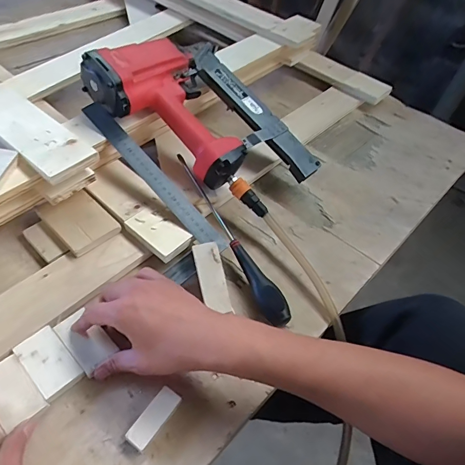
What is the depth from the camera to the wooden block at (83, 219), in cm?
52.6
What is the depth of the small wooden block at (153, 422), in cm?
38.6
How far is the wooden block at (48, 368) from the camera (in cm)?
41.4
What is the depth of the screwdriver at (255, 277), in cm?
53.7
